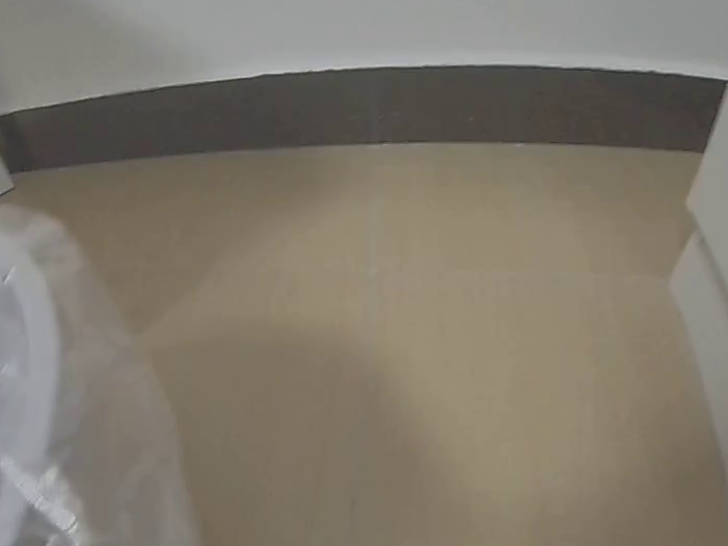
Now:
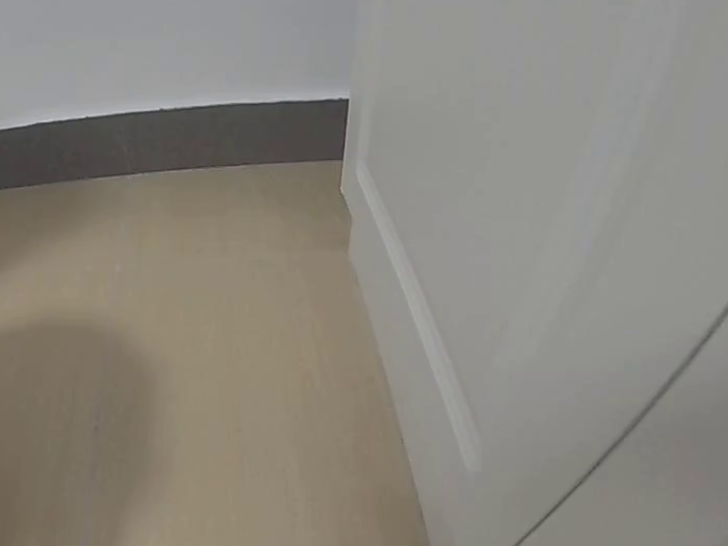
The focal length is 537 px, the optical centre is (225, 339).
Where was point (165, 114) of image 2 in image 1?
[434, 71]
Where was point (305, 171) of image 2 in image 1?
[607, 160]
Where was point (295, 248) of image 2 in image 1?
[603, 266]
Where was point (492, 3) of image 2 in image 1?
out of view
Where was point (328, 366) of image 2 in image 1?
[657, 449]
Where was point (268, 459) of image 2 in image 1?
out of view
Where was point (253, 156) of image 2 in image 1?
[538, 133]
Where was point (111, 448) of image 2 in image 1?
[373, 537]
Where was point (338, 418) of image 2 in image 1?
[669, 528]
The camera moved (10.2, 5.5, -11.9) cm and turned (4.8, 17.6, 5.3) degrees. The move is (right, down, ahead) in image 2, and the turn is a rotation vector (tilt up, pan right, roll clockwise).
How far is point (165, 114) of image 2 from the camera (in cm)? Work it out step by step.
Match in image 1: (434, 71)
Lens distortion: too large to triangulate
Depth ≈ 64.8 cm
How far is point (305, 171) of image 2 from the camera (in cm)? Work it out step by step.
Match in image 1: (607, 160)
Lens distortion: too large to triangulate
Depth ≈ 70.2 cm
